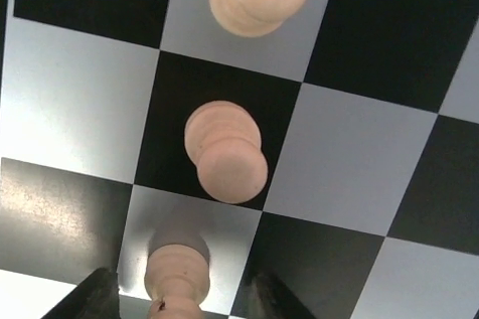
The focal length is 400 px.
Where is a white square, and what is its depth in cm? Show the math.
Pixel: (423, 294)
Endpoints: (365, 286), (477, 310)
Apparent span = √((477 − 365)² + (310 − 286)²) = 115 px
Real span ≈ 3.1 cm
Depth = focal length × real span / apparent span = 400 × 3.1 / 115 = 10.8 cm
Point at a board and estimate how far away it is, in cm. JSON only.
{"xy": [97, 45], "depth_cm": 8.4}
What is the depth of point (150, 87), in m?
0.09
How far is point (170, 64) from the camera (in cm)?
8.5
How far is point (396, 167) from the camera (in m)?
0.09
